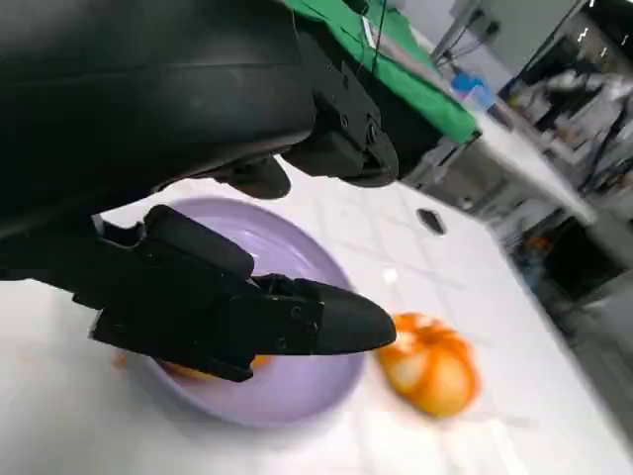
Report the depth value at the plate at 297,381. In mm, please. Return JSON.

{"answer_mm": 286}

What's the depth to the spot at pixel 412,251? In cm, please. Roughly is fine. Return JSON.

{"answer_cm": 54}

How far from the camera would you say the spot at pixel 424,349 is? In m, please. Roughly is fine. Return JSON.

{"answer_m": 0.34}

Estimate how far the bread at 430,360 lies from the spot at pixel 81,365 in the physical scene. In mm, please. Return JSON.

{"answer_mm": 260}

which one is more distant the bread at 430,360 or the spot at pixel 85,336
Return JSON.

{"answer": "bread at 430,360"}

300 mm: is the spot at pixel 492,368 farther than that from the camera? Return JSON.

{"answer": true}

